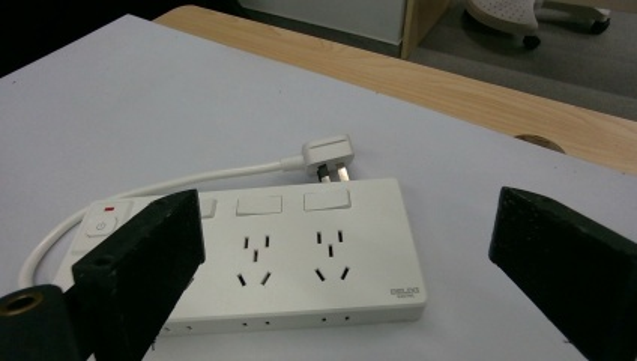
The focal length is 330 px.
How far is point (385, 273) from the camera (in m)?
0.177
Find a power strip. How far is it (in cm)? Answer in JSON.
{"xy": [310, 266], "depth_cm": 18.2}
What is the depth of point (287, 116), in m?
0.303
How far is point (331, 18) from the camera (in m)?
1.445
